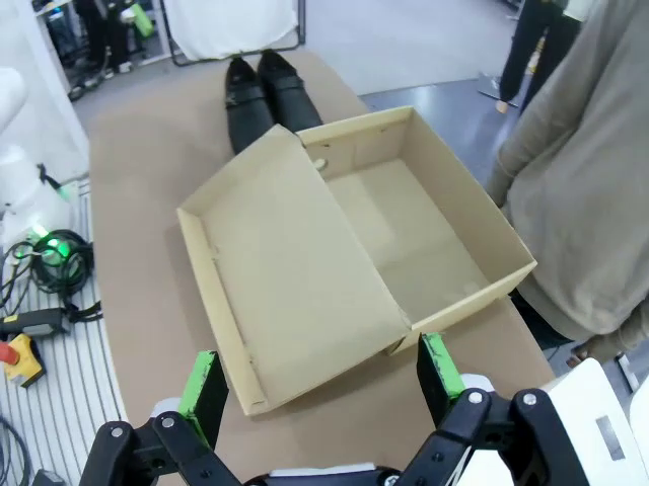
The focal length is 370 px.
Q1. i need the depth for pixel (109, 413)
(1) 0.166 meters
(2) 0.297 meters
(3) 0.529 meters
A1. (3) 0.529 meters

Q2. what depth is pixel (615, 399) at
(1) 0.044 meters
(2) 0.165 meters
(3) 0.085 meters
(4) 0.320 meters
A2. (4) 0.320 meters

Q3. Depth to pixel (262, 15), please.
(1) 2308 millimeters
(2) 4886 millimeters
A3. (1) 2308 millimeters

